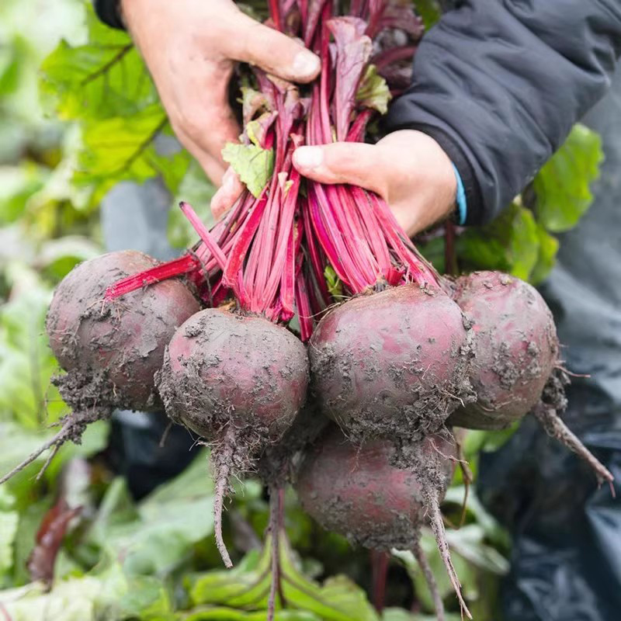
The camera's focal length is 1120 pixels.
From the image, the width of the round beet root at 232,390 is estimated at 8 centimeters.
The round beet root at 232,390 lies at roughly 64 centimeters from the camera.
The object referred to as the round beet root at 232,390 is roughly 15 centimeters long.
